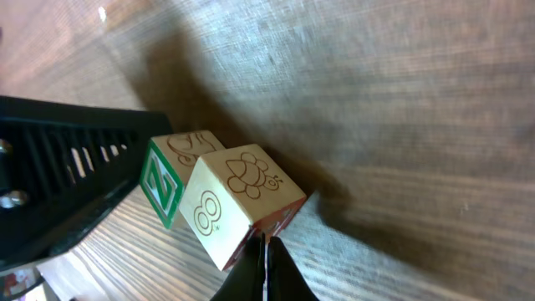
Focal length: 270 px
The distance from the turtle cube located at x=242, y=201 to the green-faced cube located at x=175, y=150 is 0.04 metres.
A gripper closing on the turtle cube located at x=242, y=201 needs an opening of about 0.04 metres.
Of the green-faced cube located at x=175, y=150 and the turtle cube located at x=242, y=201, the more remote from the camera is the green-faced cube.
